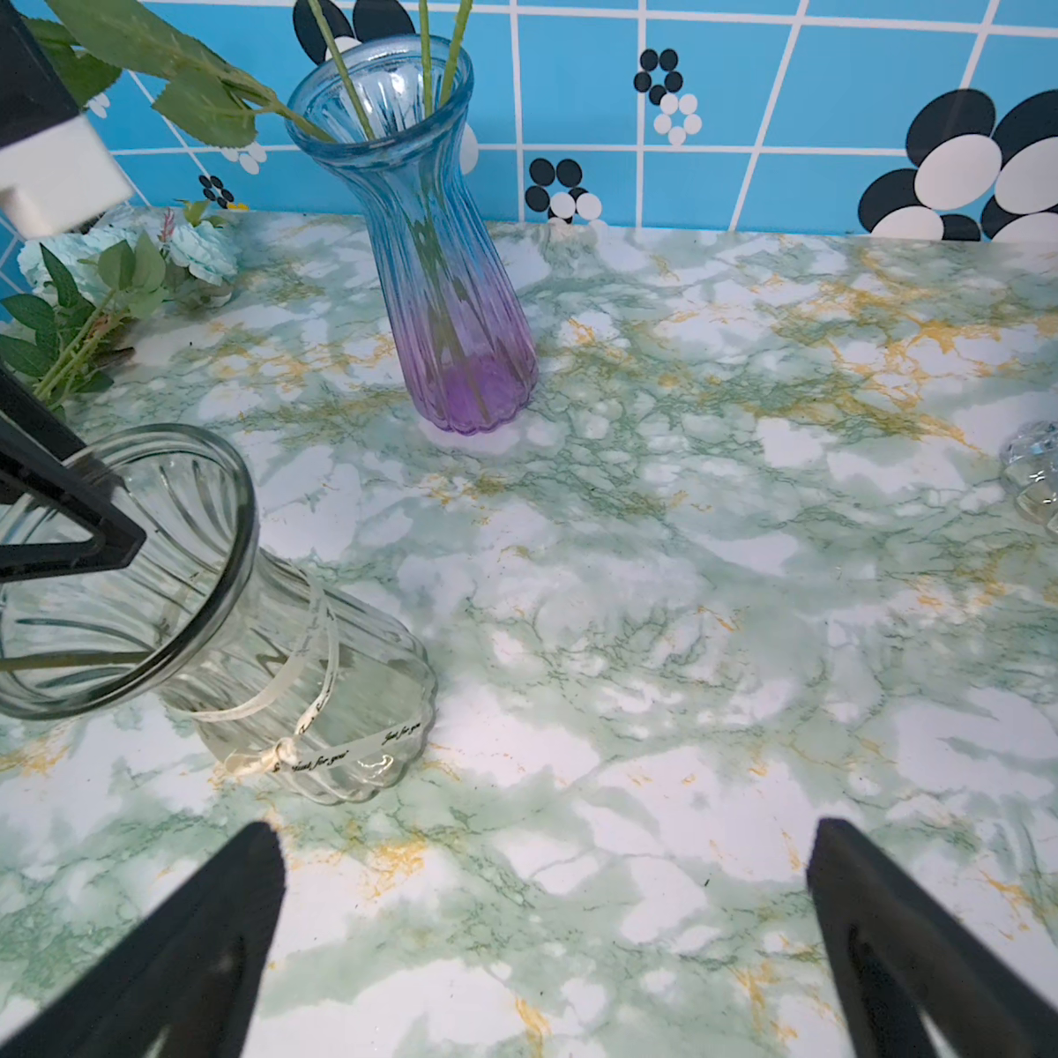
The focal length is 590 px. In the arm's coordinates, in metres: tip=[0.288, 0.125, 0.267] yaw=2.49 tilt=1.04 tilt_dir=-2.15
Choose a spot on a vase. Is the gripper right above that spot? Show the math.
Vase: at (458, 321)
Where the gripper would land: (587, 904)
Gap right in the picture ≈ -0.067 m
Gap up in the picture ≈ 0.299 m
Picture right, in the arm's axes = (cos(yaw), sin(yaw)) = (cos(2.49), sin(2.49)) = (-0.795, 0.606)
Picture up, in the arm's axes = (-sin(yaw), cos(yaw)) = (-0.606, -0.795)
Move = gap right × picture right + gap up × picture up = -0.067 × (-0.795, 0.606) + 0.299 × (-0.606, -0.795) = (-0.128, -0.278) m
Goal = tip + move = (0.288, 0.125) + (-0.128, -0.278) = (0.160, -0.153) m
Distance to move = √((-0.128)² + (-0.278)²) = 0.306 m
Lined up (within 0.02 m)? 0.306 ≥ 0.02, so no
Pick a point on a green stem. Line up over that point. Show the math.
Green stem: at (458, 49)
Where the gripper would land: (587, 904)
Gap right in the picture ≈ -0.043 m
Gap up in the picture ≈ 0.330 m
Picture right, in the arm's axes = (cos(yaw), sin(yaw)) = (cos(2.49), sin(2.49)) = (-0.795, 0.606)
Picture up, in the arm's axes = (-sin(yaw), cos(yaw)) = (-0.606, -0.795)
Move = gap right × picture right + gap up × picture up = -0.043 × (-0.795, 0.606) + 0.330 × (-0.606, -0.795) = (-0.166, -0.288) m
Goal = tip + move = (0.288, 0.125) + (-0.166, -0.288) = (0.122, -0.163) m
Distance to move = √((-0.166)² + (-0.288)²) = 0.332 m
Already lined up (within 0.02 m)? 0.332 ≥ 0.02, so no
